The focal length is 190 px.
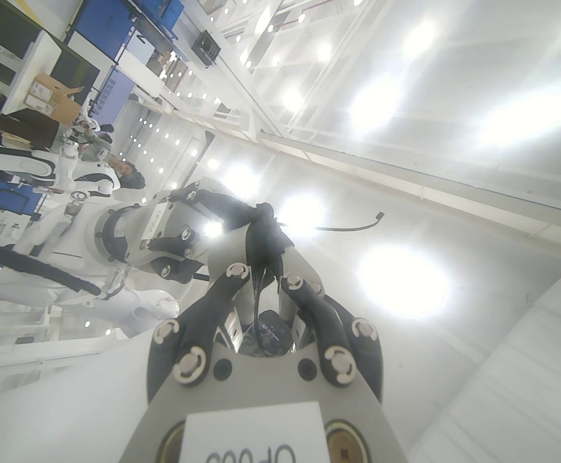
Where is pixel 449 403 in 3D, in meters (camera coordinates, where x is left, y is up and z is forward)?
(-3.187, -3.078, 3.468)

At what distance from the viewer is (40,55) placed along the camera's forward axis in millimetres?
1427

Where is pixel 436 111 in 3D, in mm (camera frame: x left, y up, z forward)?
(-3094, 2194, 3625)

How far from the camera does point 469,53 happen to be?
3412 mm

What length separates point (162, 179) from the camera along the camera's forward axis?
7521mm

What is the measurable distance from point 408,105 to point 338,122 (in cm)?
138.5

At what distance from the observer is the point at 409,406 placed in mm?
3710

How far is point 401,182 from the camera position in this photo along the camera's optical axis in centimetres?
390.1

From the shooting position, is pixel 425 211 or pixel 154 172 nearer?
pixel 425 211

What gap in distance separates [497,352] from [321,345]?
5.392 m

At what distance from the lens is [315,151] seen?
4.787 meters

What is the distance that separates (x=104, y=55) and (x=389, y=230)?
7686 mm

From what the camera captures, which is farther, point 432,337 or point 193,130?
point 193,130

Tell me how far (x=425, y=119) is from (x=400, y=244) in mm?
2455

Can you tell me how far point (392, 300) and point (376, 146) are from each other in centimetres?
329.8

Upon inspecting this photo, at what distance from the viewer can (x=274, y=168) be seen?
608.1 centimetres

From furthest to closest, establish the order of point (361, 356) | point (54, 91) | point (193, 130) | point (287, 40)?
point (193, 130)
point (287, 40)
point (54, 91)
point (361, 356)

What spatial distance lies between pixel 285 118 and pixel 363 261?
4.644m

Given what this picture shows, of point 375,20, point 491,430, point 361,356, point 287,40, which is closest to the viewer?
point 361,356

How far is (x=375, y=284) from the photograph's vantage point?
4.322 m

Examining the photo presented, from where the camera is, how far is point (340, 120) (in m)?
4.703

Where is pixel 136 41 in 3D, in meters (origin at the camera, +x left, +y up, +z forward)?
(3.492, 4.921, 5.117)

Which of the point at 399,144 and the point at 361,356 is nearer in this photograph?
the point at 361,356
